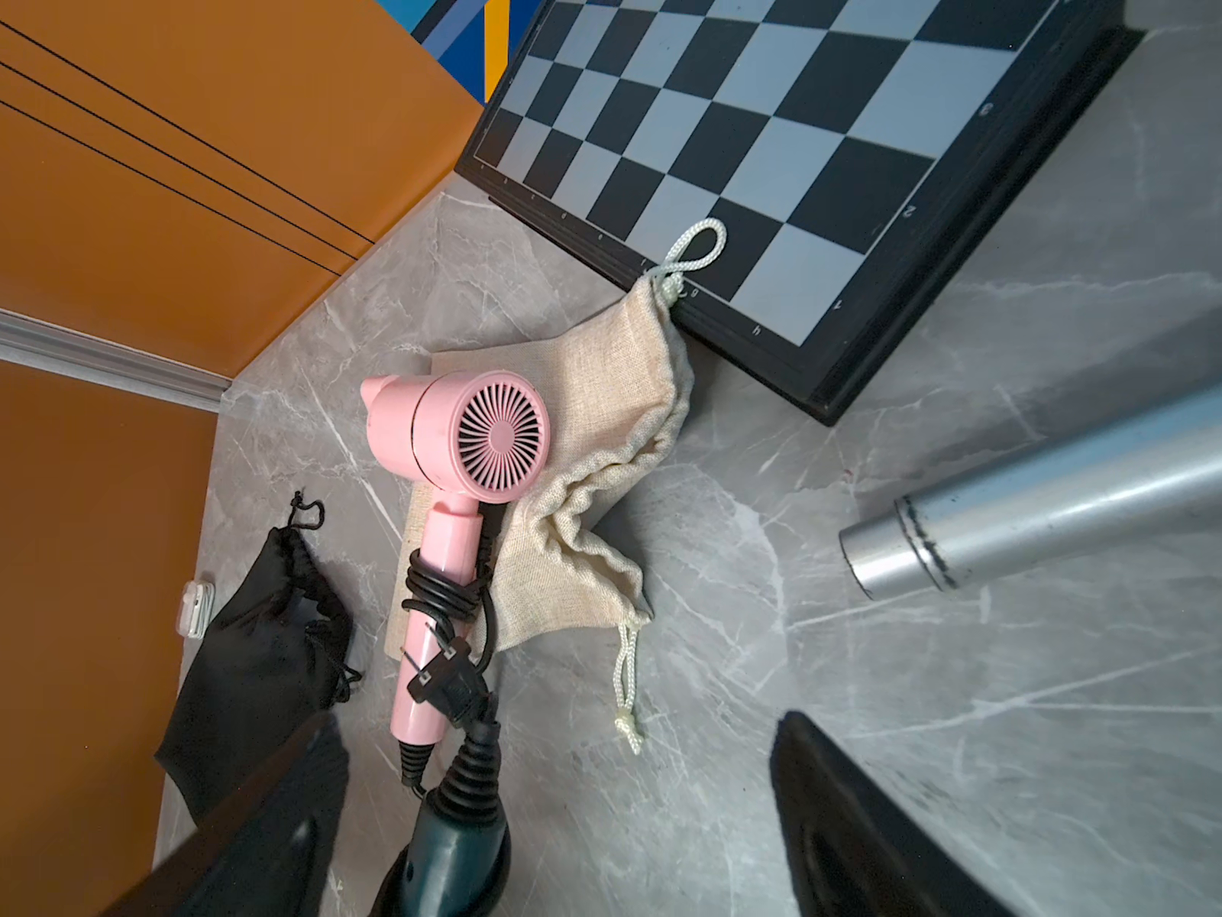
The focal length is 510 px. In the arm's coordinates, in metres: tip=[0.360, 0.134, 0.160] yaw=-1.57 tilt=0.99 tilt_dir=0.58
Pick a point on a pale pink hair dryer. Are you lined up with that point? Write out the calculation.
Pale pink hair dryer: at (458, 428)
Spot straight below the gripper: (802, 682)
Error right in the picture ≈ -0.125 m
Error up in the picture ≈ 0.106 m
Picture right, in the arm's axes = (cos(yaw), sin(yaw)) = (cos(-1.57), sin(-1.57)) = (0.001, -1.000)
Picture up, in the arm's axes = (-sin(yaw), cos(yaw)) = (1.000, 0.001)
Move = error right * picture right + error up * picture up = -0.125 * (0.001, -1.000) + 0.106 * (1.000, 0.001) = (0.106, 0.125) m
New position = tip + move = (0.360, 0.134) + (0.106, 0.125) = (0.466, 0.259) m
Length of the move = sqrt(0.106^2 + 0.125^2) = 0.164 m
Lined up (within 0.02 m)? 0.164 >= 0.02, so no
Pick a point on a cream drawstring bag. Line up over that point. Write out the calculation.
Cream drawstring bag: at (610, 377)
Spot straight below the gripper: (802, 682)
Error right in the picture ≈ -0.064 m
Error up in the picture ≈ 0.130 m
Picture right, in the arm's axes = (cos(yaw), sin(yaw)) = (cos(-1.57), sin(-1.57)) = (0.001, -1.000)
Picture up, in the arm's axes = (-sin(yaw), cos(yaw)) = (1.000, 0.001)
Move = error right * picture right + error up * picture up = -0.064 * (0.001, -1.000) + 0.130 * (1.000, 0.001) = (0.130, 0.064) m
New position = tip + move = (0.360, 0.134) + (0.130, 0.064) = (0.490, 0.198) m
Length of the move = sqrt(0.130^2 + 0.064^2) = 0.145 m
Lined up before moving (within 0.02 m)? 0.145 >= 0.02, so no
